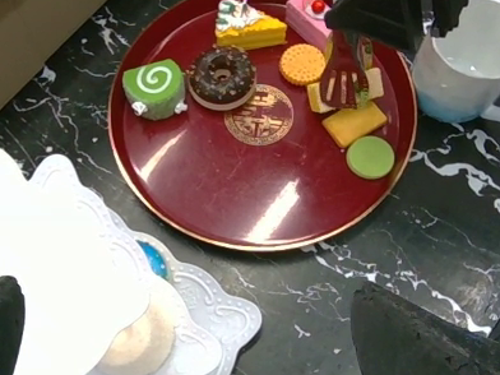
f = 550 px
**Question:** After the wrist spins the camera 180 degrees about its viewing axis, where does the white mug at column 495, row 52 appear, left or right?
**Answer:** left

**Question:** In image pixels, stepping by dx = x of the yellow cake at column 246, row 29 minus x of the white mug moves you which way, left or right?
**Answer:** left

